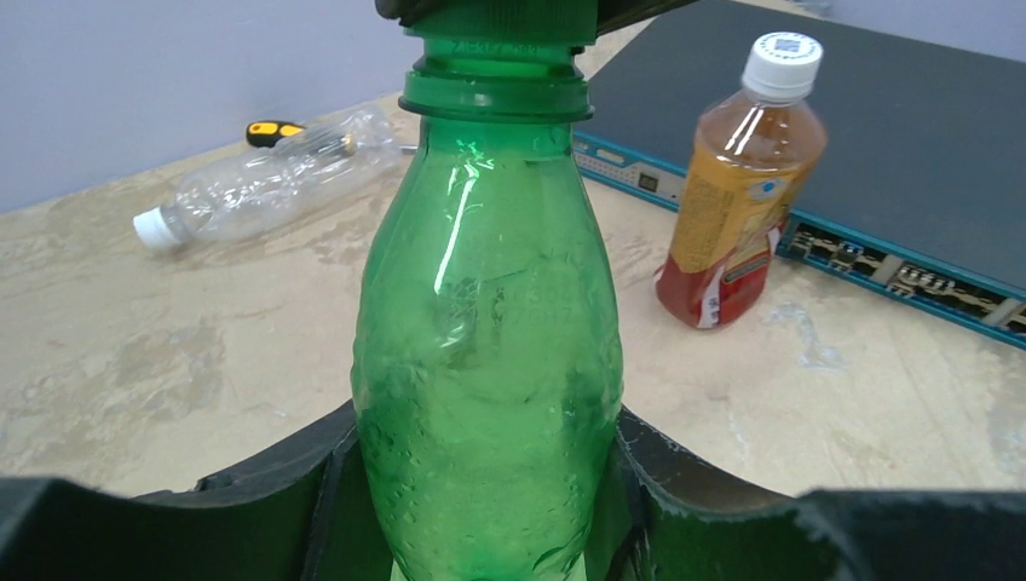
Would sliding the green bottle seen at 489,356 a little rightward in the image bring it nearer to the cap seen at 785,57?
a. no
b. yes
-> b
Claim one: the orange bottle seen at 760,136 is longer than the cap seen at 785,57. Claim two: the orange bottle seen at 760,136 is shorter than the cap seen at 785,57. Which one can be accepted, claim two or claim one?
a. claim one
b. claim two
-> a
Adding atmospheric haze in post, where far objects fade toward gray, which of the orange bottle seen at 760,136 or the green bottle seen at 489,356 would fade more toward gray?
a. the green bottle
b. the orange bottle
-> b
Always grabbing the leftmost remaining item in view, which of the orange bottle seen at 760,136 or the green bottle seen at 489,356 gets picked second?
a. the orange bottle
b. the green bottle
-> a
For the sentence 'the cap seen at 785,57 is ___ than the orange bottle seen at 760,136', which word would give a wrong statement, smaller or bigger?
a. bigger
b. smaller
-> a
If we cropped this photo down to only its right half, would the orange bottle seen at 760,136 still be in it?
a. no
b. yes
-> b
